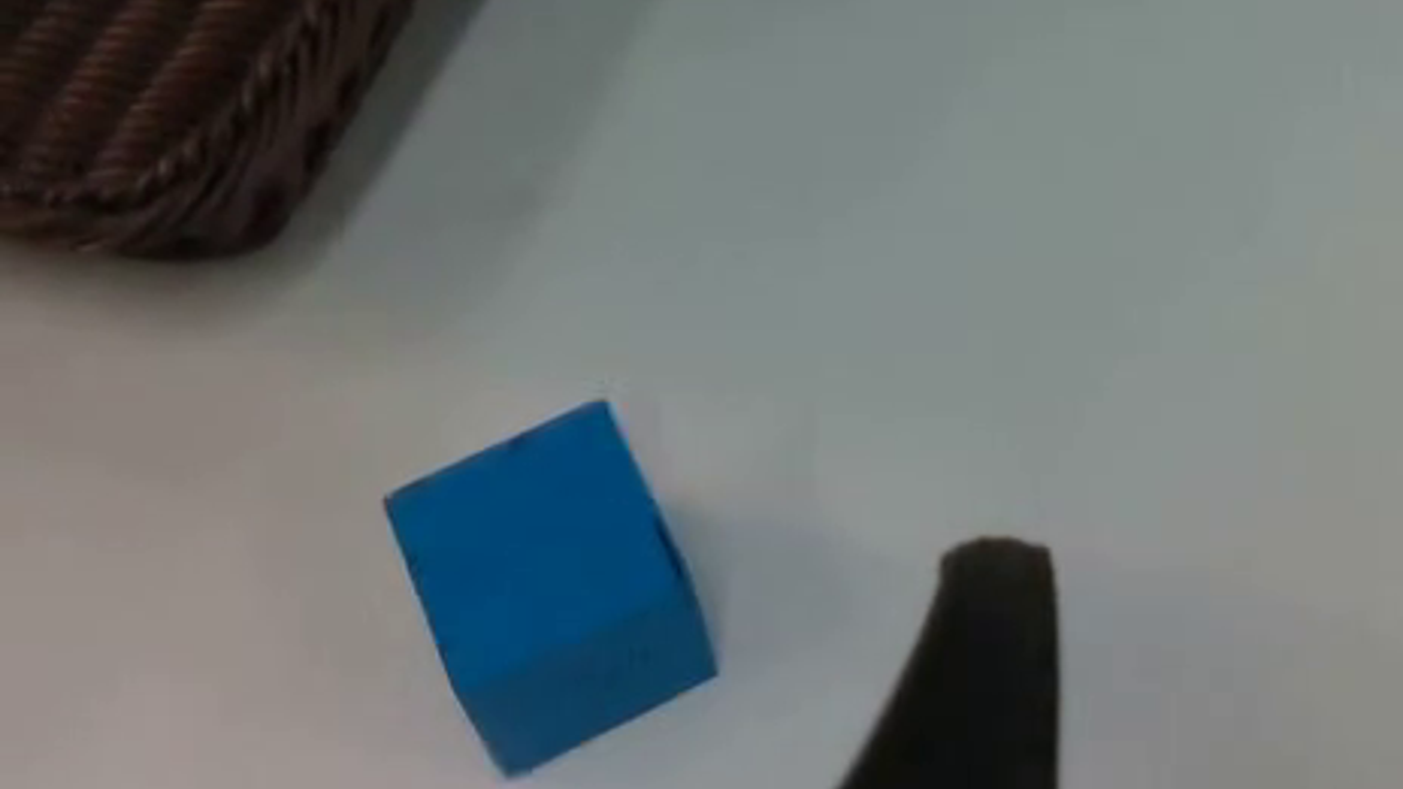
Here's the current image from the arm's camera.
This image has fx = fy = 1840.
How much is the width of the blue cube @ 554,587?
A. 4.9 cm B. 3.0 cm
A
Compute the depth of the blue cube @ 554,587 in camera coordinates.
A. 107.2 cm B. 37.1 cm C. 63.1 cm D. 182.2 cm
B
